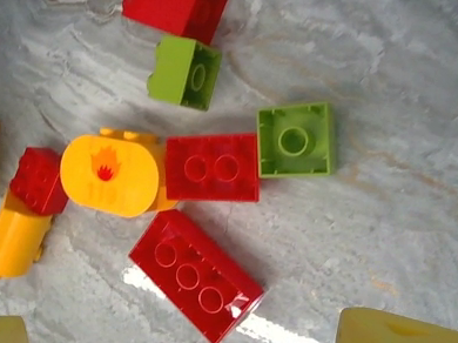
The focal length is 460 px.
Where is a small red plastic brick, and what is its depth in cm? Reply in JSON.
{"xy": [196, 276], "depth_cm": 22.8}
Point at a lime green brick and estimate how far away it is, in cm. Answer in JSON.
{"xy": [296, 133], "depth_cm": 20.6}
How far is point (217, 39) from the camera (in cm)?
24.3
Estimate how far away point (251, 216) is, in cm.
23.4
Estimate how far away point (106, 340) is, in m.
0.276
